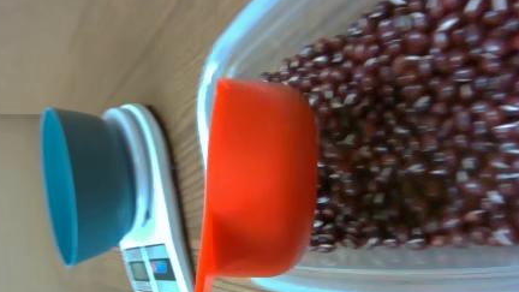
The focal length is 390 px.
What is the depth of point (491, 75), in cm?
11.8
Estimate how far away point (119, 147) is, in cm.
37.8
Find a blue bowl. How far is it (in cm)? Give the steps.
Position in the image: (85, 164)
Opposite edges: (78, 113), (99, 252)
Apparent span = √((99 - 78)² + (252 - 113)²) = 141 px
Actual span ≈ 13.5 cm
Distance = focal length × actual span / apparent span = 390 × 13.5 / 141 = 37.3 cm
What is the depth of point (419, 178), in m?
0.141
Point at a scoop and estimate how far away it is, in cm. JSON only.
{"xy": [264, 147], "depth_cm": 9.9}
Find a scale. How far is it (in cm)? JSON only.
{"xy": [155, 251], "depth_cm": 41.0}
